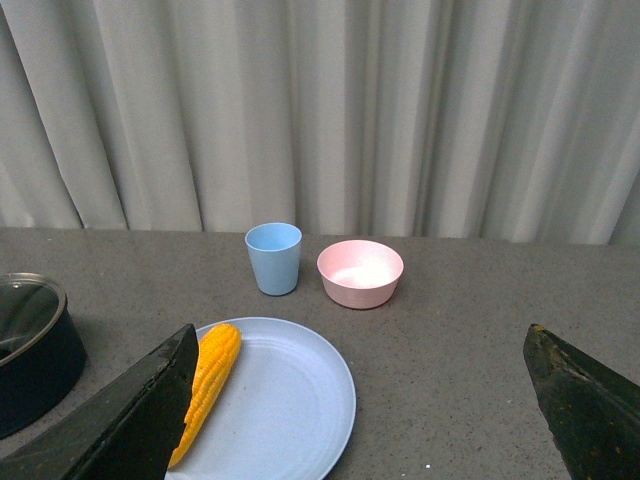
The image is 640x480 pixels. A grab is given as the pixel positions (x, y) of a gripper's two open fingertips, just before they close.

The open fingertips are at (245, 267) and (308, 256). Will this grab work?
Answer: Yes

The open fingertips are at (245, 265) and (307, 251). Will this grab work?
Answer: Yes

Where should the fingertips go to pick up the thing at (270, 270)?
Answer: [[243, 255], [306, 250]]

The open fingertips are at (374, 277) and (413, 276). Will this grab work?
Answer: Yes

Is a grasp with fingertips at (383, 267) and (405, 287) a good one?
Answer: No

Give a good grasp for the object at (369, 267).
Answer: [[374, 281], [417, 284]]

